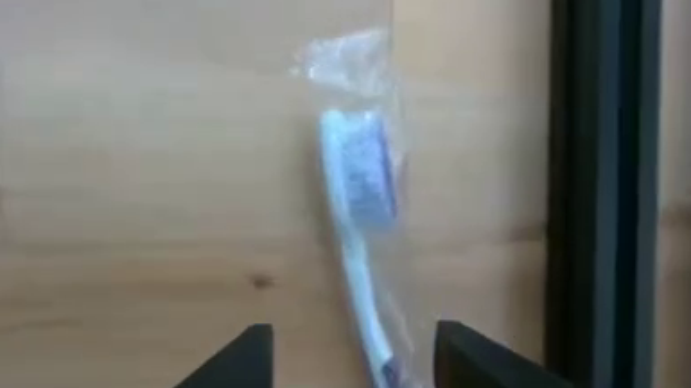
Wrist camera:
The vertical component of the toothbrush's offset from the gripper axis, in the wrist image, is 29 mm up.
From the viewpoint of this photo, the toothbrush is 155 mm away.
